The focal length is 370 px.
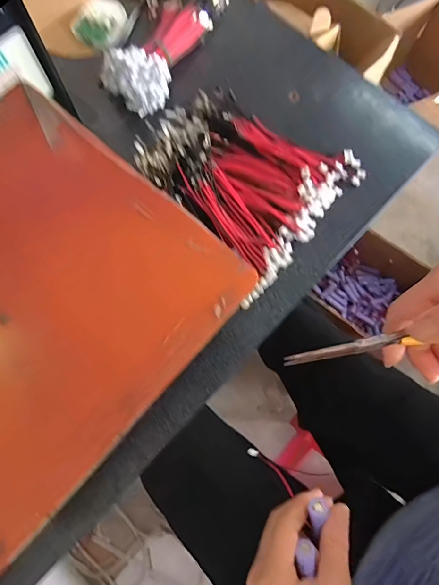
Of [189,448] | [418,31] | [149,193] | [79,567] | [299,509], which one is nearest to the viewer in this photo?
[149,193]

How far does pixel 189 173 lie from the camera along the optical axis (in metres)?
0.332

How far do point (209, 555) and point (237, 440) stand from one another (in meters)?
0.128

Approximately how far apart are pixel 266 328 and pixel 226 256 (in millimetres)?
127

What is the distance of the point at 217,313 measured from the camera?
7.60 inches

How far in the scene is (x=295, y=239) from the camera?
0.326m

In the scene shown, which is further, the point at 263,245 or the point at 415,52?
the point at 415,52

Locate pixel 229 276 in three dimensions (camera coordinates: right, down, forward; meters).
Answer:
(0.005, -0.009, 0.198)

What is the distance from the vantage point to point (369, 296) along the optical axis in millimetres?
960

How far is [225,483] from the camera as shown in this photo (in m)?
0.437

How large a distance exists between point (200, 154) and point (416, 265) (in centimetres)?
71.3

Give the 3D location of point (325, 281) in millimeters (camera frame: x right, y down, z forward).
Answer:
(287, -29, 999)

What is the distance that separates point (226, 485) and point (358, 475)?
17.3 centimetres

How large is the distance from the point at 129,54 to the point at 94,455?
0.319m

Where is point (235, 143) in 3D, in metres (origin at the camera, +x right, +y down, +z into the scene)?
(0.016, -0.143, 0.354)

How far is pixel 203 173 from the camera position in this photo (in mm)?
331

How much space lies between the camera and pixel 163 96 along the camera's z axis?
0.353 m

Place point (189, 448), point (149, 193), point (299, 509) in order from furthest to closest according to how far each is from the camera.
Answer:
point (189, 448)
point (299, 509)
point (149, 193)

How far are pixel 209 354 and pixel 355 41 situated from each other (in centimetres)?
90.1

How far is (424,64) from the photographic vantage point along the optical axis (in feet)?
4.212

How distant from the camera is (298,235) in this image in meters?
0.321

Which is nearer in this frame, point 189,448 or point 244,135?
point 244,135
